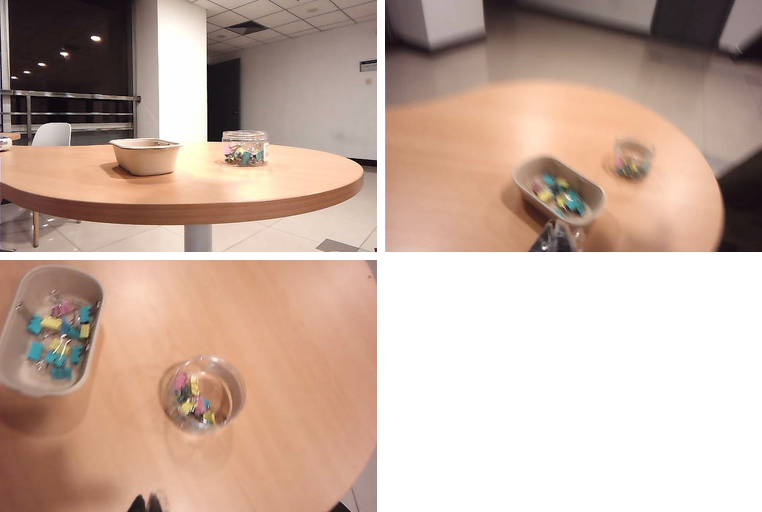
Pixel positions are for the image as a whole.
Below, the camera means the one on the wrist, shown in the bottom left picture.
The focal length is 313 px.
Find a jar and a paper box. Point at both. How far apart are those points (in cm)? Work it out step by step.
Jar: at (202, 393), depth ≈ 47.0 cm
Paper box: at (6, 364), depth ≈ 40.1 cm
Offset in the image plane ≈ 25.9 cm
Depth offset = 47.0 - 40.1 = 6.9 cm
Total distance = sqrt(offset in the image plane^2 + depth offset^2) = sqrt(25.9^2 + 6.9^2) = 26.8 cm
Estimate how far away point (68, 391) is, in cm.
38.8
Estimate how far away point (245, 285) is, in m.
0.545
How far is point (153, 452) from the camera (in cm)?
43.2
